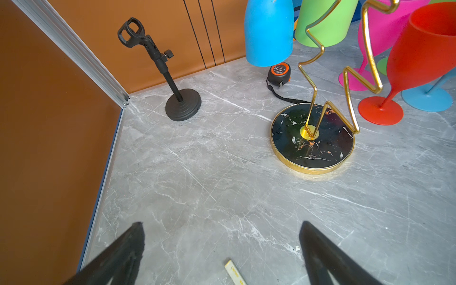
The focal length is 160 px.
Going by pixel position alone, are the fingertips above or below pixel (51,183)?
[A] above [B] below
[B] below
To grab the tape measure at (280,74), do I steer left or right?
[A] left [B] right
[B] right
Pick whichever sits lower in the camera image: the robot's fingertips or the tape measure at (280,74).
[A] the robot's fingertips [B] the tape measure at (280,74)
[A] the robot's fingertips
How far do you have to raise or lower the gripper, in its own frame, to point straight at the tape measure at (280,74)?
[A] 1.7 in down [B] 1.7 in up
[B] 1.7 in up
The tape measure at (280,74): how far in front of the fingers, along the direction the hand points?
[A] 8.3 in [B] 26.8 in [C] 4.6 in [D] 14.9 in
[D] 14.9 in
